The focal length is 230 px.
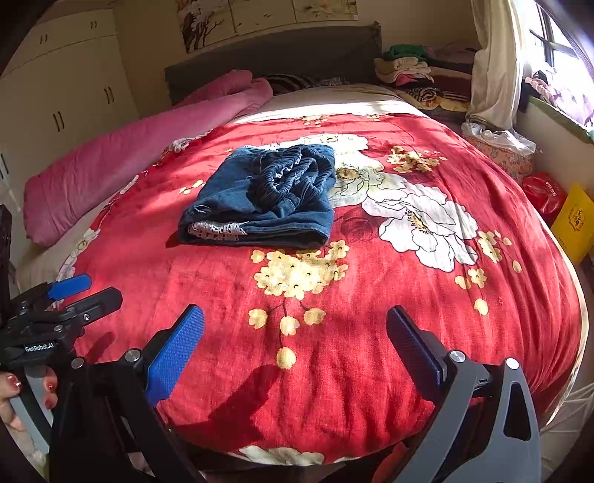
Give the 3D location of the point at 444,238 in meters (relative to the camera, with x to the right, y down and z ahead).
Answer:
(0.166, -0.007, 0.213)

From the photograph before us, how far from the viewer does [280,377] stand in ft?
0.500

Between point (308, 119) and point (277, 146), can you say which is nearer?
point (277, 146)

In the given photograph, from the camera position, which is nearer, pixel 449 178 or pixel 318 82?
pixel 449 178

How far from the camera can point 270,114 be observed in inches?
31.81

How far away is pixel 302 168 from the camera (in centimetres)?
25.6

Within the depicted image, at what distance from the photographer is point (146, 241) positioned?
293 mm

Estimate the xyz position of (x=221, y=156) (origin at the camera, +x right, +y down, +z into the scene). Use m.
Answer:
(-0.163, -0.195, 0.464)

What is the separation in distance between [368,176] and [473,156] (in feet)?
0.816

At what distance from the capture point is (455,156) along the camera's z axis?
1.080 ft

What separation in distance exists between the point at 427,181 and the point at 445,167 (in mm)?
63

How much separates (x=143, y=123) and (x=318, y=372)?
89.1 centimetres

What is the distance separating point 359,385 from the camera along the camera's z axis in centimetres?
13.8

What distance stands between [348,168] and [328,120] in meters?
0.331

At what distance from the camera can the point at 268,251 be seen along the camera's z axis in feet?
0.780

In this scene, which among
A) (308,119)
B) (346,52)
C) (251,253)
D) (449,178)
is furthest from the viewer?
(346,52)

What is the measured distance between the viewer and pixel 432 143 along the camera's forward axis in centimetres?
38.5

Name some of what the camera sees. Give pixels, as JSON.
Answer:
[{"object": "yellow box", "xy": [575, 223]}, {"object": "curtain", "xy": [494, 63]}]
